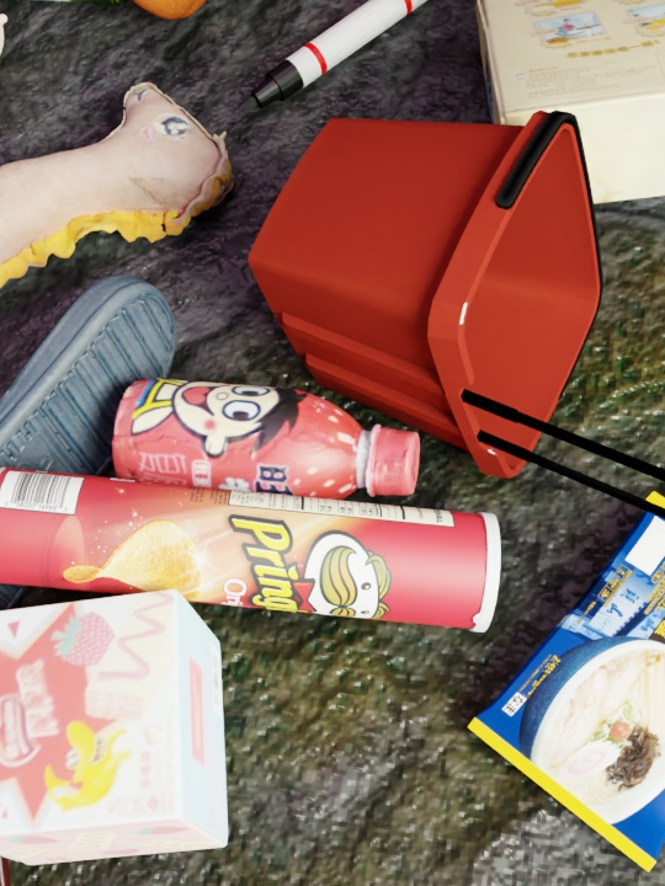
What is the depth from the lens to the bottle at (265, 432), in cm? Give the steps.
Opposite edges: (114, 426), (420, 453)
True span across the line of sight ≈ 14.4 cm
Span in the image = sqrt((420 - 114)^2 + (453 - 426)^2) = 307 px
Focal length ≈ 1130 px
Depth = focal length * true span / span in the image = 1130 * 14.4 / 307 = 53.0 cm
